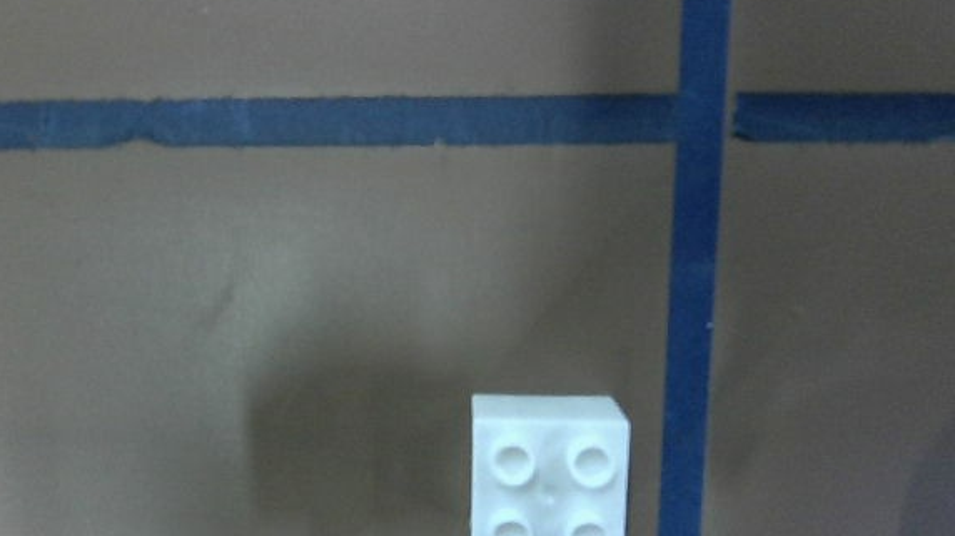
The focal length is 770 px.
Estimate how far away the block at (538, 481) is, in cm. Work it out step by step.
Actual size ≈ 3.1 cm
Edge pixels: (473, 480), (627, 483)
Size in pixels = sqrt((627 - 473)^2 + (483 - 480)^2) = 154 px
Depth = focal length * actual size / size in pixels = 770 * 3.1 / 154 = 15.5 cm
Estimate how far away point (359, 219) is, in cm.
16.5
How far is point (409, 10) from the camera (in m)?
0.16
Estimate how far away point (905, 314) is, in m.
0.16
